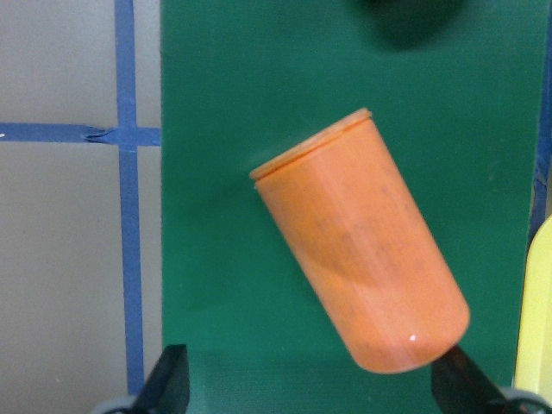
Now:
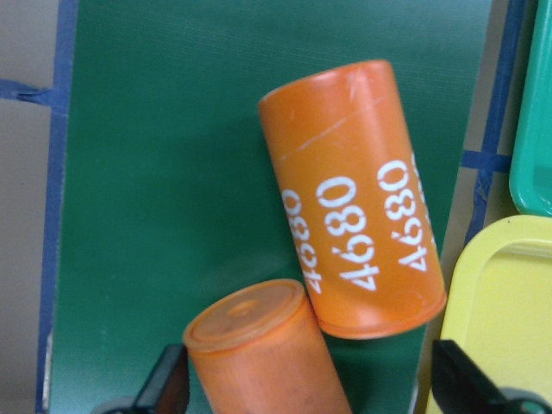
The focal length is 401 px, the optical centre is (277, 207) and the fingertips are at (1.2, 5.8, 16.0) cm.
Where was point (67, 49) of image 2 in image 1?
[129, 88]
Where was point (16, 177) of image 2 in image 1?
[92, 215]
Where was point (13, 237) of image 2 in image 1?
[94, 272]
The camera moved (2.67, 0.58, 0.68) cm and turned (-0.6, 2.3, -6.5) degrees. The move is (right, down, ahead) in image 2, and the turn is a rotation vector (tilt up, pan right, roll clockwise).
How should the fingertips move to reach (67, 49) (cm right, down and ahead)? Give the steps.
Same point in image 1: (129, 88)
Lens distortion: small
Corrected for the turn = (129, 88) rotated by (0.6, -2.3, 6.5) degrees = (125, 64)
Shift in x = 125 − 67 = 58 px
Pixels from centre = 125 − 277 = -152 px
Depth = (focal length × move right − pixels from centre × move ahead) ÷ shift = (401 × 2.67 − (-152) × 0.68) ÷ 58 = (1070.67 − (-103.36)) ÷ 58 = 1174.03 ÷ 58 = 20.2 cm
Right of the camera = (x − centre x) × depth ÷ focal length = (67 − 277) × 20.2 ÷ 401 = -10.6 cm
Down from the camera = (y − centre y) × depth ÷ focal length = (49 − 207) × 20.2 ÷ 401 = -8.0 cm
Offset = (right, down, depth) − fingertips = (-10.6, -8.0, 20.2) − (1.2, 5.8, 16.0) = (-11.8, -13.8, 4.2) cm
Between the fingers? no
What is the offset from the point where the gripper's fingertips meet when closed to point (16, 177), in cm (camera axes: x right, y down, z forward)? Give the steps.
Same point in image 1: (92, 215)
Lens distortion: small
Corrected for the turn = (92, 215) rotated by (0.6, -2.3, 6.5) degrees = (73, 189)
Shift in x = 73 − 16 = 57 px
Pixels from centre = 73 − 277 = -204 px
Depth = (focal length × move right − pixels from centre × move ahead) ÷ shift = (401 × 2.67 − (-204) × 0.68) ÷ 57 = (1070.67 − (-138.72)) ÷ 57 = 1209.39 ÷ 57 = 21.2 cm
Right of the camera = (x − centre x) × depth ÷ focal length = (16 − 277) × 21.2 ÷ 401 = -13.8 cm
Down from the camera = (y − centre y) × depth ÷ focal length = (177 − 207) × 21.2 ÷ 401 = -1.6 cm
Offset = (right, down, depth) − fingertips = (-13.8, -1.6, 21.2) − (1.2, 5.8, 16.0) = (-15.0, -7.4, 5.2) cm
Between the fingers? no
